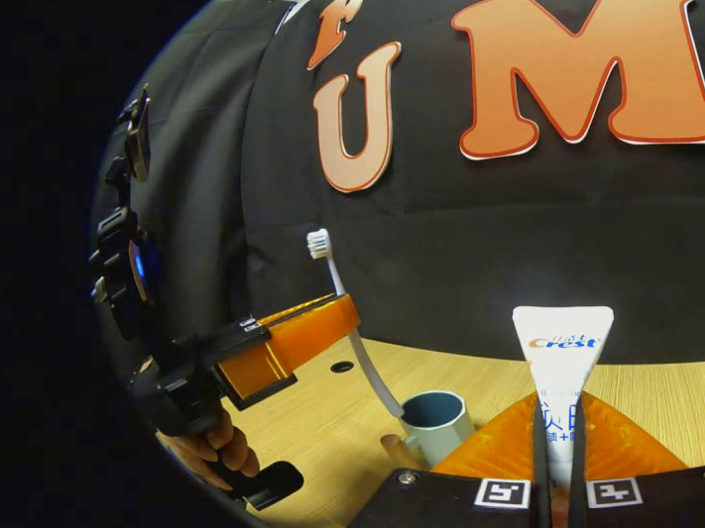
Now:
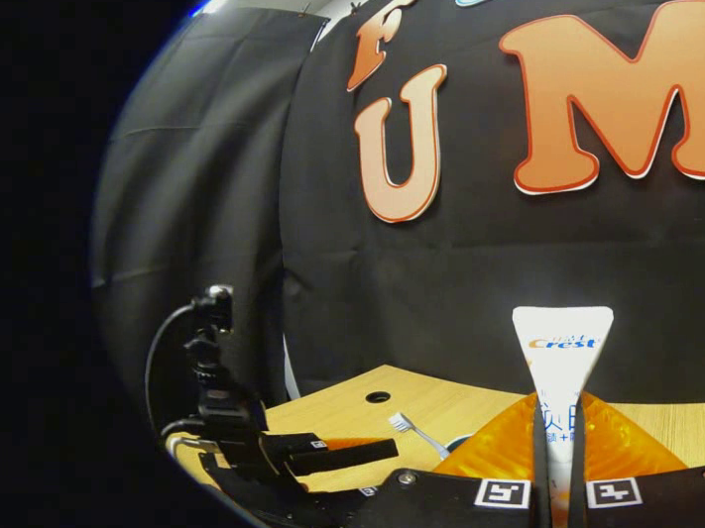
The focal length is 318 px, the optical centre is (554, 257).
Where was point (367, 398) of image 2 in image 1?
[332, 369]
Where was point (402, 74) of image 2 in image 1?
[359, 52]
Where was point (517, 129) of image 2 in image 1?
[463, 100]
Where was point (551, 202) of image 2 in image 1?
[495, 167]
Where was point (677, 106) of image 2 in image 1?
[615, 76]
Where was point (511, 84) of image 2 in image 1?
[460, 59]
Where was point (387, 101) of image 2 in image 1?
[344, 78]
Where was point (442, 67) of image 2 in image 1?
[397, 44]
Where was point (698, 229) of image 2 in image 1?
[633, 191]
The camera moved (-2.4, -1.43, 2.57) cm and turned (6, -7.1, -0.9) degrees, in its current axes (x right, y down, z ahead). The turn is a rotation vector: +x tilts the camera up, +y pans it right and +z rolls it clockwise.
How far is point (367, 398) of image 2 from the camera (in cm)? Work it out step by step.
Same point in image 1: (332, 369)
Lens distortion: too large to triangulate
Estimated depth ~ 49.6 cm
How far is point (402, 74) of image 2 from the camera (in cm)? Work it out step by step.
Same point in image 1: (359, 52)
Lens distortion: too large to triangulate
Estimated depth ~ 50.0 cm
